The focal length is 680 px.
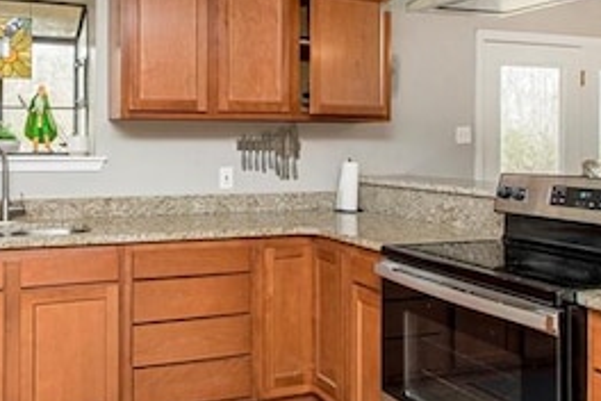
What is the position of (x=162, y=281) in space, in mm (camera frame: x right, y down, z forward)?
(-605, 345, 2896)

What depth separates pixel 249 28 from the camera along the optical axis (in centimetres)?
336

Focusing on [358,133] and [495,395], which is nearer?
[495,395]

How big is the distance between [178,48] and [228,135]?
665 millimetres

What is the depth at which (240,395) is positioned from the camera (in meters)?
3.12

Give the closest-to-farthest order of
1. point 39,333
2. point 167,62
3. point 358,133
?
point 39,333, point 167,62, point 358,133

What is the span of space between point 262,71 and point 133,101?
2.28 ft

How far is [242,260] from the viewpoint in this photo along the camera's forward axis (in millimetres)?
3073

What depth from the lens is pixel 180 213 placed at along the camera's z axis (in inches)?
140

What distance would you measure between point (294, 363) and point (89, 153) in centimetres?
143

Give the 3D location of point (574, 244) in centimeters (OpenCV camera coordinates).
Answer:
(91, 14, 254)

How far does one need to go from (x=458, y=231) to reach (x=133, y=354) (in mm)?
1529

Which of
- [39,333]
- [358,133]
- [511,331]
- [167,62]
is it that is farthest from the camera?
[358,133]

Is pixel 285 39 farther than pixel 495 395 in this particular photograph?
Yes

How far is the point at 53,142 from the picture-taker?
130 inches

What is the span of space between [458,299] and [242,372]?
4.12 feet

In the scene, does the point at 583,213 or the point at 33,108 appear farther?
the point at 33,108

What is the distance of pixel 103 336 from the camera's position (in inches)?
110

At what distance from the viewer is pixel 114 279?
2.78 meters

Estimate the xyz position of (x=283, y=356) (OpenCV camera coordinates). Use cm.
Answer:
(-10, 71, 321)

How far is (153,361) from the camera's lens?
2908 mm

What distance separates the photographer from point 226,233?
3019 mm

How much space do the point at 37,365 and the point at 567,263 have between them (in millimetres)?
1984
